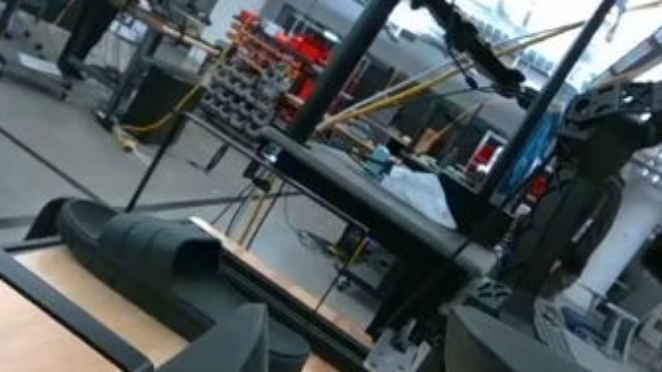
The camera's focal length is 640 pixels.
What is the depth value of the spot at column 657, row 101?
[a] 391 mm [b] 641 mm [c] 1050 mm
[b] 641 mm

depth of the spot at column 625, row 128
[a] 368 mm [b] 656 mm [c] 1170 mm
[b] 656 mm

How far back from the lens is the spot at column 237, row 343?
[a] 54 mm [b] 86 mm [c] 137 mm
[b] 86 mm

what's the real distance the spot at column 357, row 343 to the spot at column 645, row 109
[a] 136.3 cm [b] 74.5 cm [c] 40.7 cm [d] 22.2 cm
[c] 40.7 cm

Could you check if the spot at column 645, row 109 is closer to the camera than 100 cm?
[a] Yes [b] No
[a] Yes

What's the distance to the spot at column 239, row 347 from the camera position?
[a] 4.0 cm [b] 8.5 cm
[b] 8.5 cm

